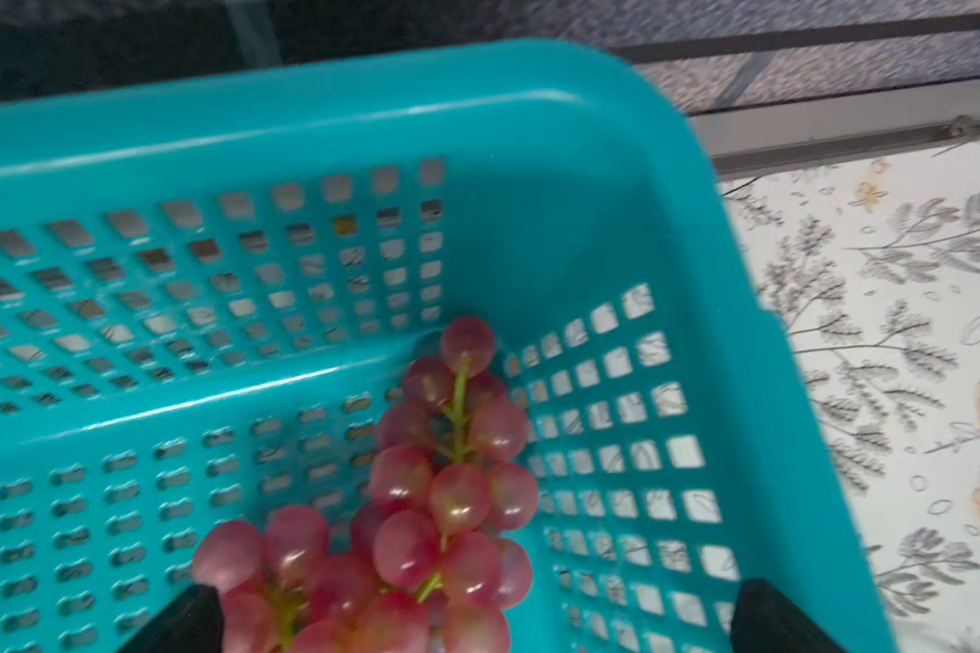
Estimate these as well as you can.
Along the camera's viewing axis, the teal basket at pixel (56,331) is 15.4 cm out.
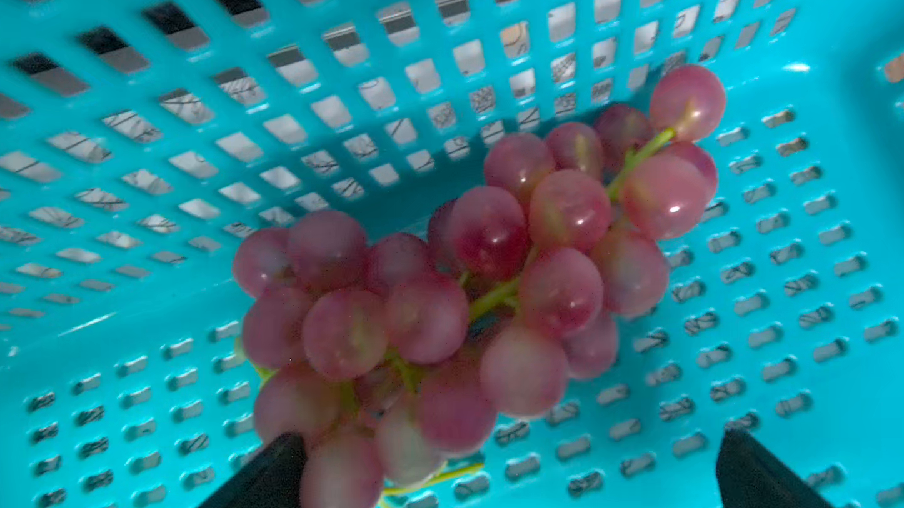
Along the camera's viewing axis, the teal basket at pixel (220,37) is 7.5 cm out.
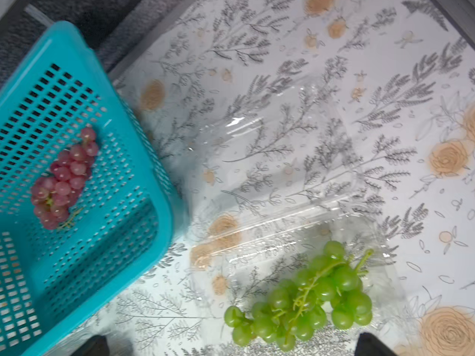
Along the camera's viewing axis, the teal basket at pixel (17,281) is 38.5 cm out.
